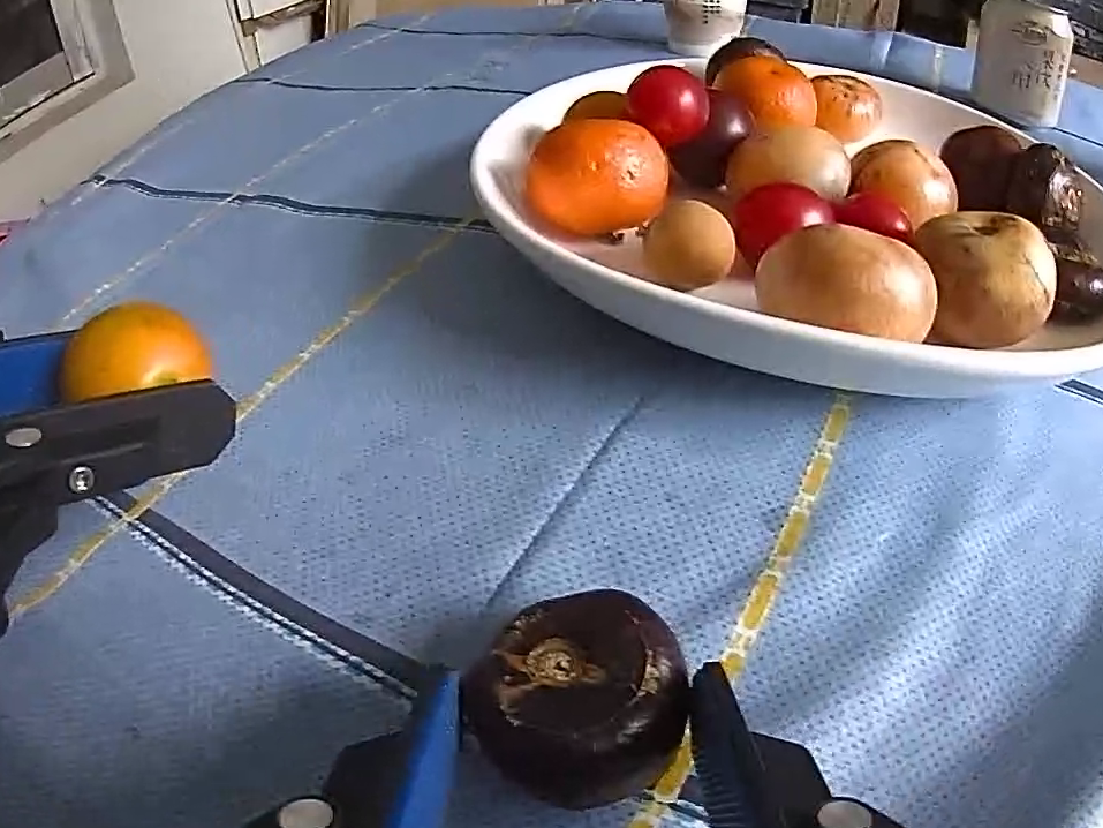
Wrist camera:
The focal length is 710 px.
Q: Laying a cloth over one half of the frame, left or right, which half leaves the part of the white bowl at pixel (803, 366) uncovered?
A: Left
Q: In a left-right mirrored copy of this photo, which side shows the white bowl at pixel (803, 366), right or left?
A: Left
